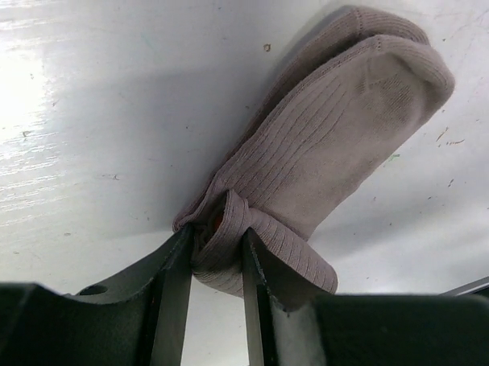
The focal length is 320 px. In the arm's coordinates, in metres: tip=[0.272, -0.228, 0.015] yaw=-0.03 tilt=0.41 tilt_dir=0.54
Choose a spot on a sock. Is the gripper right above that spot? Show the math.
Sock: at (330, 132)
Where the gripper would land: (217, 232)
Offset right in the image ~ 0.054 m
Offset up in the image ~ 0.043 m
Image right, in the arm's axes = (cos(yaw), sin(yaw)) = (cos(-0.03), sin(-0.03)) = (1.000, -0.030)
Image up, in the arm's axes = (-sin(yaw), cos(yaw)) = (0.030, 1.000)
Move = offset right * image right + offset up * image up = 0.054 * (1.000, -0.030) + 0.043 * (0.030, 1.000) = (0.055, 0.041) m
Goal = tip + move = (0.272, -0.228) + (0.055, 0.041) = (0.327, -0.187) m
Distance to move = sqrt(0.055**2 + 0.041**2) = 0.069 m
Lined up (within 0.02 m)? 0.069 >= 0.02, so no
